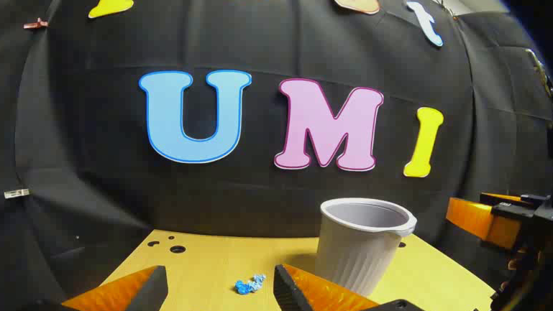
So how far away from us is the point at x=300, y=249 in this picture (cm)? It's roughly 75.5 cm from the lens.
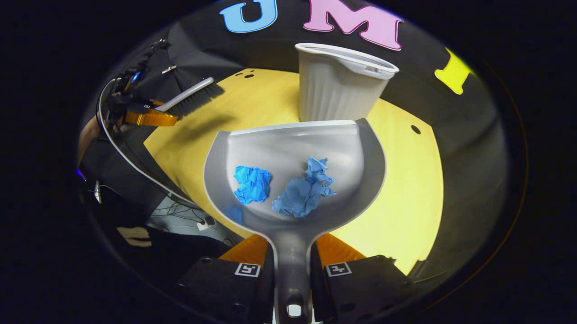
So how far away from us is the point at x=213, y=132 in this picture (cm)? It's roughly 37.3 cm from the lens.
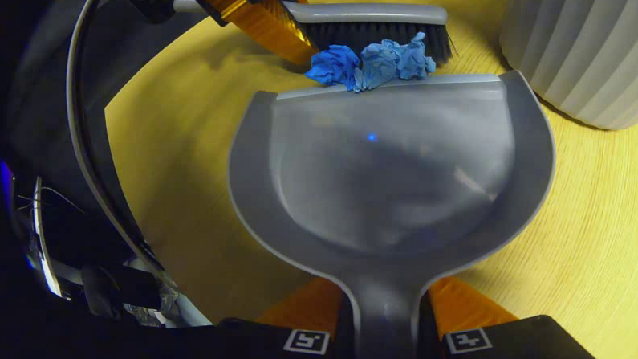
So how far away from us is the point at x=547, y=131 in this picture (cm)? It's roughly 10.2 cm from the lens.
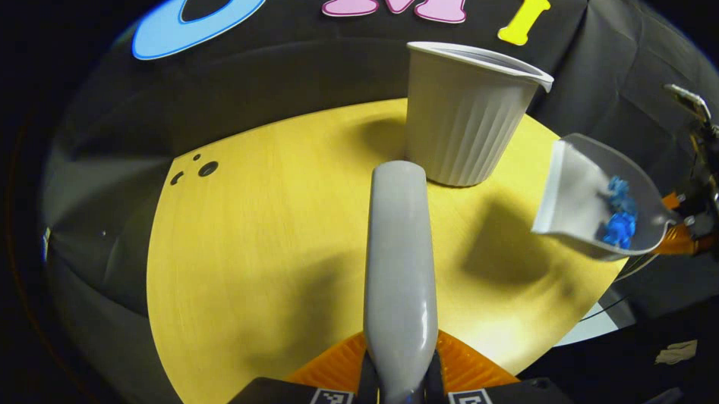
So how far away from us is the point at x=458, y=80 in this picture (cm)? It's roughly 23.7 cm from the lens.
